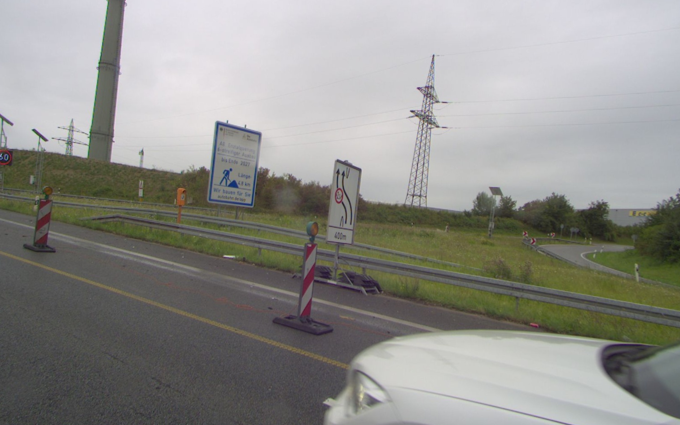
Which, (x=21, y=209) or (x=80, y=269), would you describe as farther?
(x=21, y=209)

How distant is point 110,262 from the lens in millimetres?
9917

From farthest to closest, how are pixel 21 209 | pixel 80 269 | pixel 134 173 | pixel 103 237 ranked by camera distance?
pixel 134 173, pixel 21 209, pixel 103 237, pixel 80 269

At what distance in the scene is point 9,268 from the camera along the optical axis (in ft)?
25.3

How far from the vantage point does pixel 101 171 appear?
62.7m

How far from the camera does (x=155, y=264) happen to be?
10.9 metres

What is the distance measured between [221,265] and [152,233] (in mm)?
6287

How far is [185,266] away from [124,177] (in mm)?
58267

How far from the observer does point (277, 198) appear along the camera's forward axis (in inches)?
2523

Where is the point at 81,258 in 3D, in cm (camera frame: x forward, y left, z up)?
(1036, 615, -104)

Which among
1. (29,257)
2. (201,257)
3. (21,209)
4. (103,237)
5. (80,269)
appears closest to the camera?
(80,269)

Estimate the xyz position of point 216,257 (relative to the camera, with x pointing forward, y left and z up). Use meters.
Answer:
(14.06, 3.97, -1.40)

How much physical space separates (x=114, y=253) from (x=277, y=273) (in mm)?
4295

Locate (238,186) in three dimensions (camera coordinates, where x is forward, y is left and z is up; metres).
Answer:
(24.52, 5.67, 1.42)

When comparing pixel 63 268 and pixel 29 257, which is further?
pixel 29 257

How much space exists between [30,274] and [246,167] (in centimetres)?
1773

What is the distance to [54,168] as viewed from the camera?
204ft

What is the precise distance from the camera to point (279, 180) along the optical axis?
2606 inches

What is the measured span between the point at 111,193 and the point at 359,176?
184 ft

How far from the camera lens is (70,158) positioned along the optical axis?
64635 mm

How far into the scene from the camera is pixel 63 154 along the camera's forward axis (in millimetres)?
65744

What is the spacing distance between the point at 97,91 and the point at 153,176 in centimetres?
2586

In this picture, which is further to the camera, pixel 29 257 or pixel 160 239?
pixel 160 239
